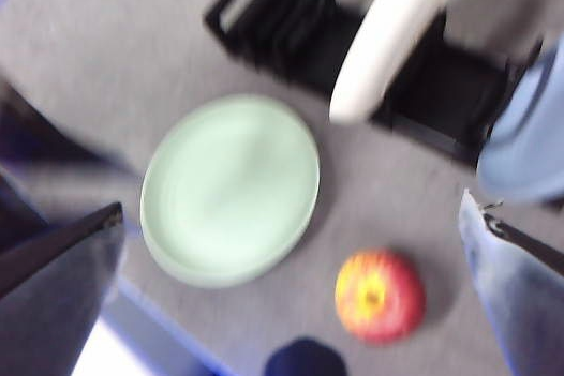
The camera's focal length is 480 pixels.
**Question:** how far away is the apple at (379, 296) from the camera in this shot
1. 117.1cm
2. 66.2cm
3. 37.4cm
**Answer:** 3.

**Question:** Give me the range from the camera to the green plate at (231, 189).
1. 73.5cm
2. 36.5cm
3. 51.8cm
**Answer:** 3.

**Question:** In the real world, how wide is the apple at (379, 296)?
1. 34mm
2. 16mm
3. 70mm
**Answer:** 3.

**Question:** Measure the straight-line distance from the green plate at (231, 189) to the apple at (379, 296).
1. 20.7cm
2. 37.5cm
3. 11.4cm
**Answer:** 1.

